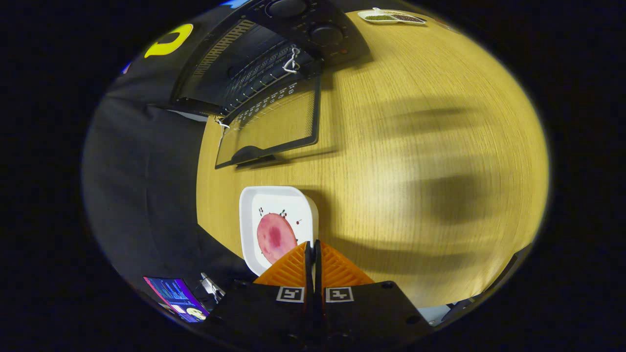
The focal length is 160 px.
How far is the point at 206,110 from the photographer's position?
0.23 metres

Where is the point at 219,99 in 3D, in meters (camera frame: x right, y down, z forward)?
(-0.214, -0.201, 0.251)

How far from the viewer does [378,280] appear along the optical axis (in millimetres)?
132

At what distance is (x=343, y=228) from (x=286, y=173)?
0.11 metres

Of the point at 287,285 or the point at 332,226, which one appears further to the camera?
the point at 332,226

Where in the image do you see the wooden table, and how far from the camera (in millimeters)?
(415,147), 123 millimeters

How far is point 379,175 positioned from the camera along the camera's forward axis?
143 mm

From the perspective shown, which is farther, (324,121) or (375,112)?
(324,121)

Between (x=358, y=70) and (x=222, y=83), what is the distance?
31.1 cm

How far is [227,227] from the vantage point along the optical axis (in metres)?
0.31

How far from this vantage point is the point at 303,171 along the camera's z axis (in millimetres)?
191

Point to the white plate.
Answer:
[274, 201]

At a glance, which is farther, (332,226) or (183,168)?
(183,168)

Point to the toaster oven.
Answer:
[264,58]

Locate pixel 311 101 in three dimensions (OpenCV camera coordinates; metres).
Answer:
(-0.006, -0.091, 0.144)

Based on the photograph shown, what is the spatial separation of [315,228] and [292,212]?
1.73 inches

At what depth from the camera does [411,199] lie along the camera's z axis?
0.411 feet

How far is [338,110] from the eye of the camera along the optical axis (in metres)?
0.17

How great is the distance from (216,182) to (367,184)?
1.187 feet

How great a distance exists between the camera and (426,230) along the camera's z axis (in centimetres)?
11.4
